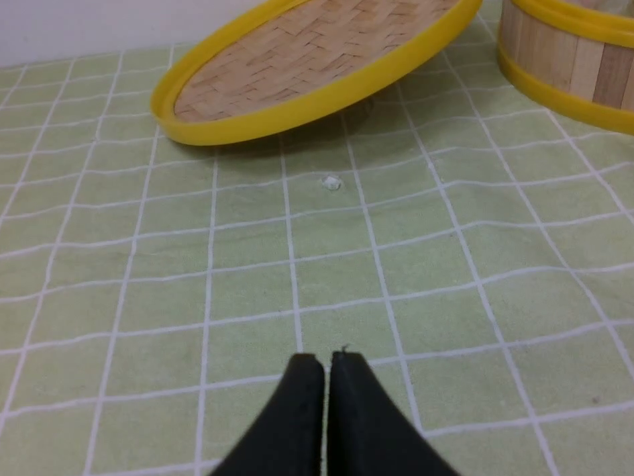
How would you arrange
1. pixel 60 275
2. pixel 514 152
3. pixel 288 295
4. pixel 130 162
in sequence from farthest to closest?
1. pixel 130 162
2. pixel 514 152
3. pixel 60 275
4. pixel 288 295

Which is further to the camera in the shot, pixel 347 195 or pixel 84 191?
pixel 84 191

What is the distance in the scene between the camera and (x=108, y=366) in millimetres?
304

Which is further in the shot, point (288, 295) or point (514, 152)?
point (514, 152)

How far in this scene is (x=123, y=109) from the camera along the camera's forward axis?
20.03 inches

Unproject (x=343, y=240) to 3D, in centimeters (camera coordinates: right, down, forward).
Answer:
(1.6, 0.1, 35.5)

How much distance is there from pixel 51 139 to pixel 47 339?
0.219 m

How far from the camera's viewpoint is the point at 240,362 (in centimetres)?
29.6

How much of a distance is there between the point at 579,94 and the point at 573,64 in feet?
0.069

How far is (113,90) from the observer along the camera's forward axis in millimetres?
538

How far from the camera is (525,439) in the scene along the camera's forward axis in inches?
9.85

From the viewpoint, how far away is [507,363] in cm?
27.8

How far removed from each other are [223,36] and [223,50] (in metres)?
0.014

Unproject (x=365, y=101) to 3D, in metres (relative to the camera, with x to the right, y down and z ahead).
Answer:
(0.038, -0.107, 0.474)

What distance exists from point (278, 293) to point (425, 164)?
0.140 meters

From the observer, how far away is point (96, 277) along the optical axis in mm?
355

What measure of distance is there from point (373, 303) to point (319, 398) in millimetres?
223

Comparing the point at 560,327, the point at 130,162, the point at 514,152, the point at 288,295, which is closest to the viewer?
the point at 560,327

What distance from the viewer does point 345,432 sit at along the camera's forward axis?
86mm

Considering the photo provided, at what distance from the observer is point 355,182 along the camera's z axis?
396 mm

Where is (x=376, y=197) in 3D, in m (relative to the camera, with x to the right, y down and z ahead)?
(0.037, -0.025, 0.381)

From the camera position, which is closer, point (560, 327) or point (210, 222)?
point (560, 327)

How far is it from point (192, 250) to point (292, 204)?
70 mm
